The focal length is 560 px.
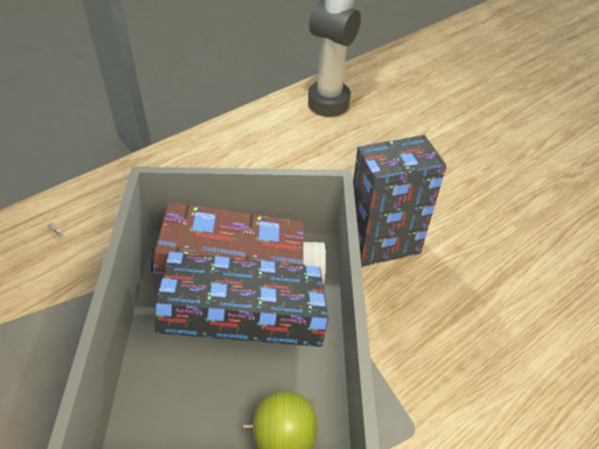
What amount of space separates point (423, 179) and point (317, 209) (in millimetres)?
167

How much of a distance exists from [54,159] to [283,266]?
1.945 metres

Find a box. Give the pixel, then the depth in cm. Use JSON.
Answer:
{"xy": [241, 300], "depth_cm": 57.6}

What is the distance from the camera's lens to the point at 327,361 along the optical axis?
69.7cm

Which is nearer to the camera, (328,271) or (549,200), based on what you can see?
(328,271)

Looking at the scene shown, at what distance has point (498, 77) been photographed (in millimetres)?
1152

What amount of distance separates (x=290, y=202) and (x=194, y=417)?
0.315 m

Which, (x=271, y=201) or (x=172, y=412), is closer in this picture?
(x=172, y=412)

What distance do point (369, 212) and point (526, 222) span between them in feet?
0.993

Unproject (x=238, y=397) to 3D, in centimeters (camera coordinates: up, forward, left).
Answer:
(-20.5, 66.1, 7.3)

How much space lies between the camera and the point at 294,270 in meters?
0.637

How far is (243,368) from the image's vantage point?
2.254ft

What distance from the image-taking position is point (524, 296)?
0.779m

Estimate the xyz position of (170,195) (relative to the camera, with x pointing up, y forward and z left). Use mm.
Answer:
(41, 782, 181)

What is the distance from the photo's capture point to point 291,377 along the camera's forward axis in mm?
681

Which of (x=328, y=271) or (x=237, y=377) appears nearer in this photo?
(x=237, y=377)

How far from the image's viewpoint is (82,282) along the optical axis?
772mm

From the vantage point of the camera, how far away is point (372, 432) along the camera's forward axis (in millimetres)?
519
